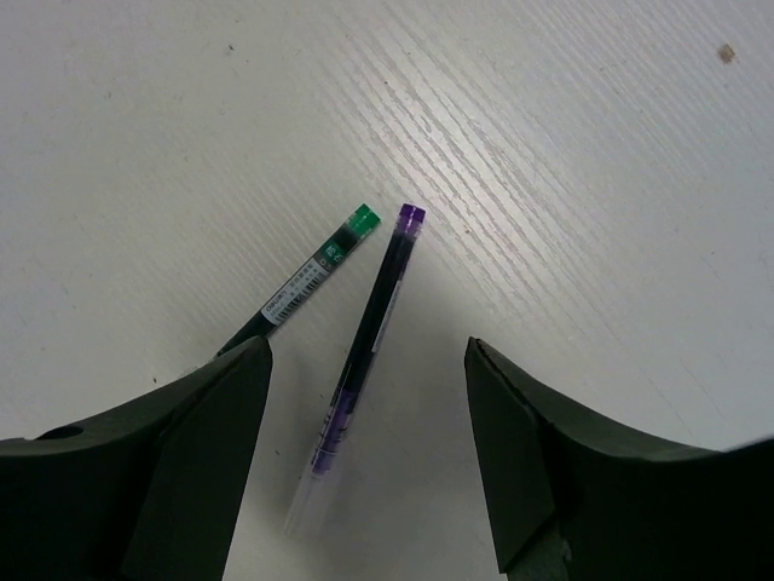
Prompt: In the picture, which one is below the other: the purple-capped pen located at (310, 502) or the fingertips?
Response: The purple-capped pen located at (310, 502).

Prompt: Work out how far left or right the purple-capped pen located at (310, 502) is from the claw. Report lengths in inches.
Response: Left by 1.0 inches.

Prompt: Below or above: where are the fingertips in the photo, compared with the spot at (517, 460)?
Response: Above.

